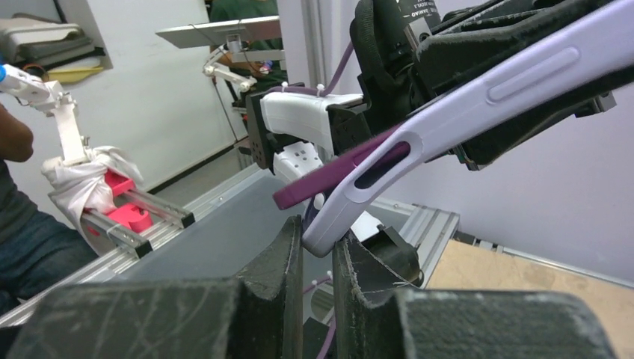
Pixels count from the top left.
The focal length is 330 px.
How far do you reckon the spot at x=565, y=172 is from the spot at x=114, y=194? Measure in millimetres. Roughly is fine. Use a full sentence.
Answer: The direct distance between the spot at x=565, y=172 and the spot at x=114, y=194 works out to 968 millimeters.
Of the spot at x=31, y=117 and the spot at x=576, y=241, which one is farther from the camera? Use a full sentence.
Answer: Given the spot at x=576, y=241 and the spot at x=31, y=117, the farther one from the lens is the spot at x=31, y=117.
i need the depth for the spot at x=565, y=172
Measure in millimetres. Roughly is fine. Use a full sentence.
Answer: Looking through the camera, the spot at x=565, y=172 is about 512 millimeters away.
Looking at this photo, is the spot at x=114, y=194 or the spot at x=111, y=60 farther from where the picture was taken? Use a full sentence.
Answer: Between the spot at x=114, y=194 and the spot at x=111, y=60, the one lying at greater depth is the spot at x=111, y=60.
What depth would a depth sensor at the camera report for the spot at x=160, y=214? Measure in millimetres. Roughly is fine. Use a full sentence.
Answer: The range from the camera to the spot at x=160, y=214 is 754 millimeters.
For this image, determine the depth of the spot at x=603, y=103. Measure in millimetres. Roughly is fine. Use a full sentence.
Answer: From where the picture was taken, the spot at x=603, y=103 is about 169 millimeters away.
